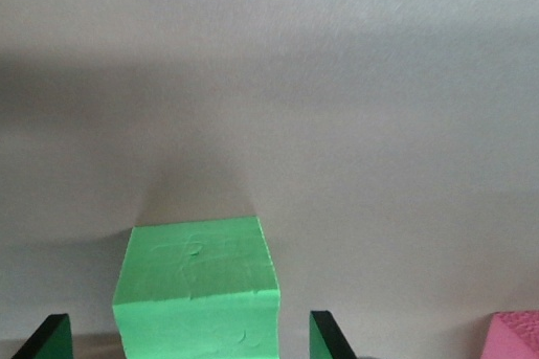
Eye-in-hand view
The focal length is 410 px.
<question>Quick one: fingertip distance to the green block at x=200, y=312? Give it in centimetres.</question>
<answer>2 centimeters</answer>
